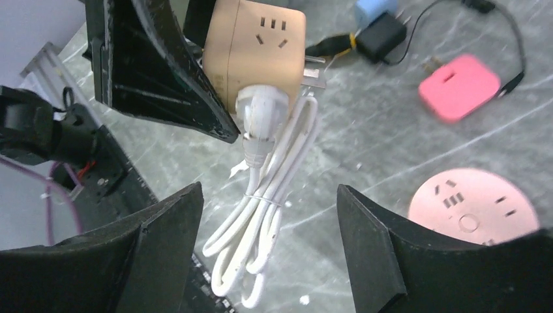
From the camera's view, the tan socket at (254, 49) is not on which side of the black adapter at (383, 36): right or left?
(1) left
(2) right
Answer:
(2)
A person stands opposite the camera, facing it. Is 'reach right from the tan socket' the right advice for getting the black adapter at (383, 36)?
(1) yes
(2) no
Answer:
(2)
Judged from the camera's view, is the sentence 'the pink adapter at (462, 85) is not on the gripper's right' true or false?
(1) false
(2) true
Answer:
(1)
